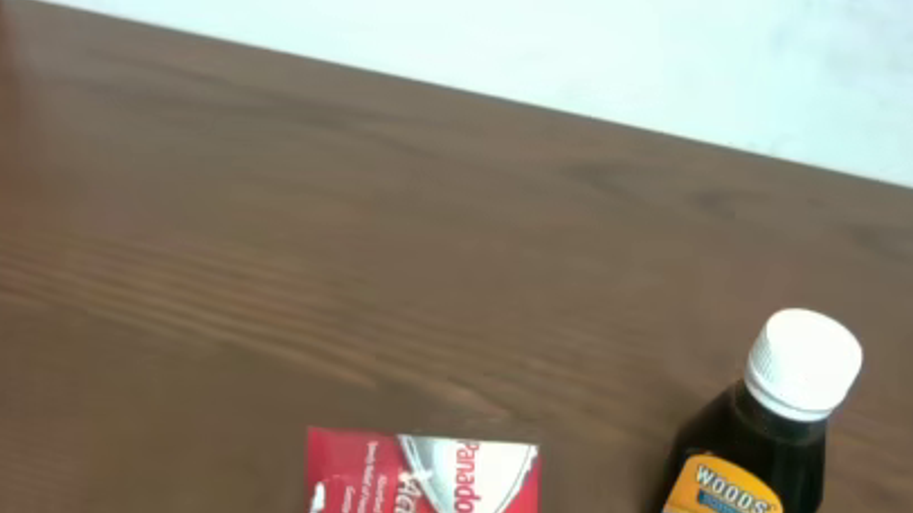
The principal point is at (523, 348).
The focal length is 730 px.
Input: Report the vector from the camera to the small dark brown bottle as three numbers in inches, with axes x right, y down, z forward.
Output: [2.8, 1.9, 9.6]
